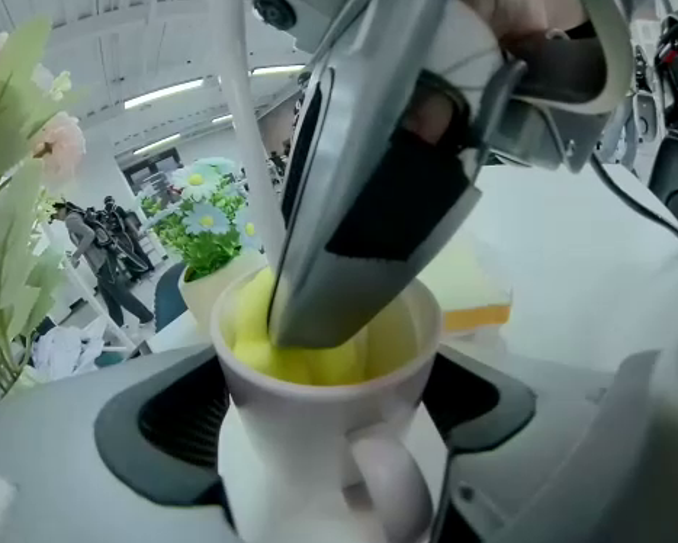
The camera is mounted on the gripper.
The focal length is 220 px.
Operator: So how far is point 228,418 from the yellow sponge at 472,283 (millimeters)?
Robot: 208 mm.
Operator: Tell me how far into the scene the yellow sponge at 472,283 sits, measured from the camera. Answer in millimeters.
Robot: 142 mm.
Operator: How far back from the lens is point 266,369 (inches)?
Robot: 2.7 in.
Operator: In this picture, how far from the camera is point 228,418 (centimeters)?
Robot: 14.9 cm.
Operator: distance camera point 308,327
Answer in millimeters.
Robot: 76 mm.
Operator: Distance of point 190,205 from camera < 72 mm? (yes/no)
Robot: No.
